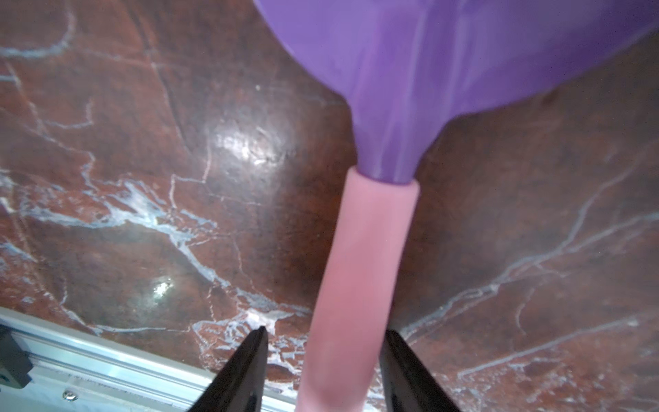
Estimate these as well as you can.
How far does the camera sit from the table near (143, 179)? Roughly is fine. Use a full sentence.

The camera is separated from the table near (143, 179) by 76mm.

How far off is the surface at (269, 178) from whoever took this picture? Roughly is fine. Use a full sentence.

From where the picture was taken, the surface at (269, 178) is about 70mm away.

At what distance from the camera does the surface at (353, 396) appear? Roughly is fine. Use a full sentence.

Along the camera's viewing axis, the surface at (353, 396) is 72mm out.

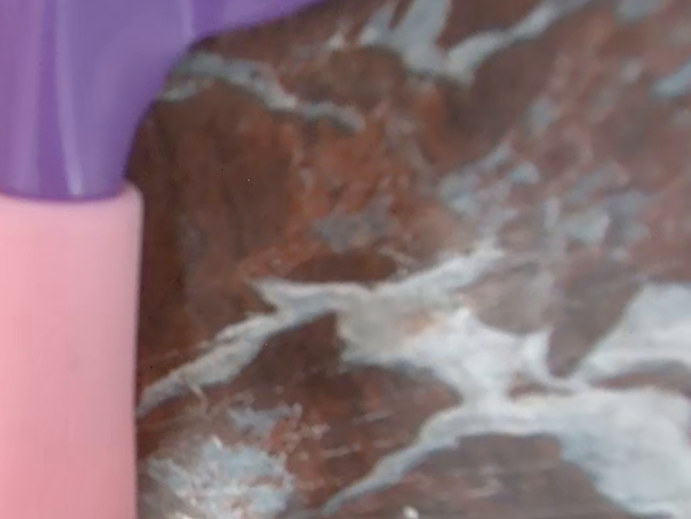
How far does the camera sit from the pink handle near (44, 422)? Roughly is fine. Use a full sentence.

The camera is separated from the pink handle near (44, 422) by 59mm.

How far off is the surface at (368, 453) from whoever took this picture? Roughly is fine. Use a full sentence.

From where the picture was taken, the surface at (368, 453) is about 90mm away.

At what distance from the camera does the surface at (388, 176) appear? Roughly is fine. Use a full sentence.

Along the camera's viewing axis, the surface at (388, 176) is 73mm out.

